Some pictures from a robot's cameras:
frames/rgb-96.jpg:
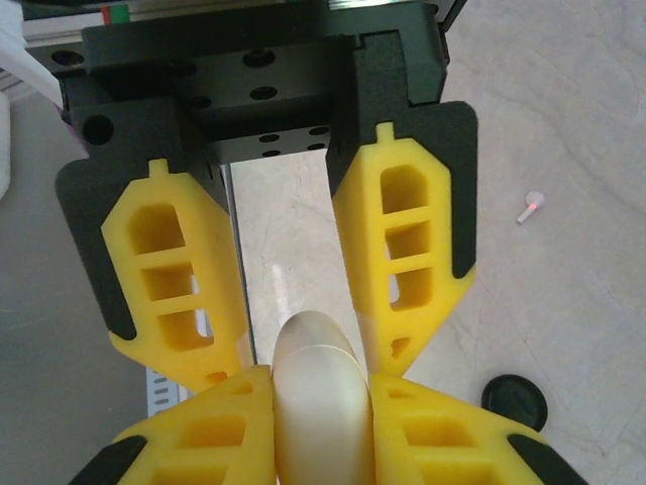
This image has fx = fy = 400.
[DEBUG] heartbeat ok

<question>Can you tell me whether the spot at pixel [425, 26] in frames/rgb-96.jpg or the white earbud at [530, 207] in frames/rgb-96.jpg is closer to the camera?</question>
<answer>That would be the spot at pixel [425, 26] in frames/rgb-96.jpg.</answer>
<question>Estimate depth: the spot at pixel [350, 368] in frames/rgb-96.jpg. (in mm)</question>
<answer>I'd say 81 millimetres.</answer>
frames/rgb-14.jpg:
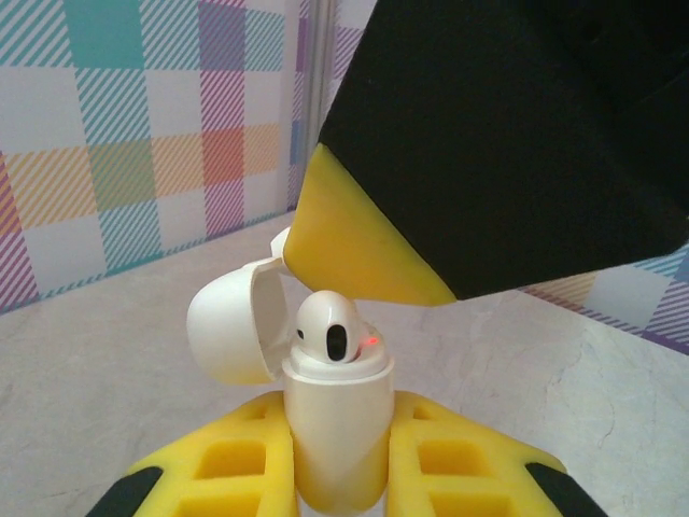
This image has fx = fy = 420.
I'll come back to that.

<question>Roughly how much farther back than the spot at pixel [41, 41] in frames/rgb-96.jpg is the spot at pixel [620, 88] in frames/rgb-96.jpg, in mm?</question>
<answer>It's 305 millimetres farther away.</answer>
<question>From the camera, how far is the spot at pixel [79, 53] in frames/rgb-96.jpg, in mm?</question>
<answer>78 millimetres.</answer>
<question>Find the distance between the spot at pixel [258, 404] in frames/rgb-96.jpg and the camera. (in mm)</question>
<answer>I'd say 73 millimetres.</answer>
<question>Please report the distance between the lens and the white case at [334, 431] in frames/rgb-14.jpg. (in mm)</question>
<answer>68 millimetres.</answer>
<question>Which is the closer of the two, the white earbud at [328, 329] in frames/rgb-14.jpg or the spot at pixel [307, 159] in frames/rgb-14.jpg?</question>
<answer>It's the white earbud at [328, 329] in frames/rgb-14.jpg.</answer>
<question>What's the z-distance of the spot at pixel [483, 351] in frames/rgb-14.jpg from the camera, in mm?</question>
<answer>The spot at pixel [483, 351] in frames/rgb-14.jpg sits about 514 millimetres away.</answer>
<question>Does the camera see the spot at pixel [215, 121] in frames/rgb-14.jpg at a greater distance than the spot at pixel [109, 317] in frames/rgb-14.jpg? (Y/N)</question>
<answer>Y.</answer>
